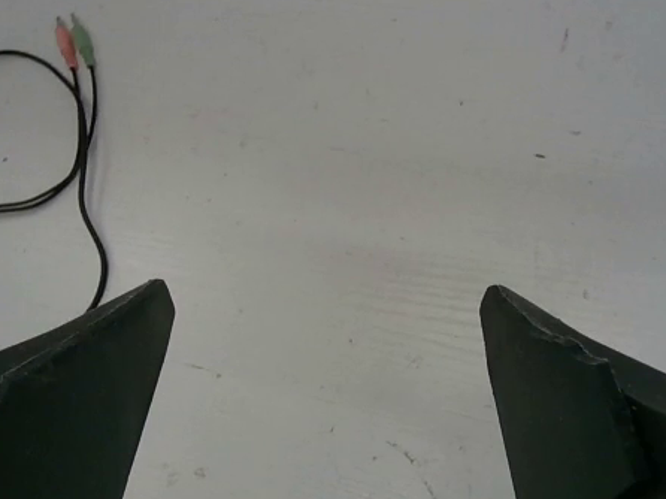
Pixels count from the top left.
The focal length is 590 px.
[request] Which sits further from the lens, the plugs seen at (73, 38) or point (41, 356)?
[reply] Looks like the plugs seen at (73, 38).
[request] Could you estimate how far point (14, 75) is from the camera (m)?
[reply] Roughly 0.403m from the viewpoint.
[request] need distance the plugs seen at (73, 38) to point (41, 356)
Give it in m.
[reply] Around 0.365m.
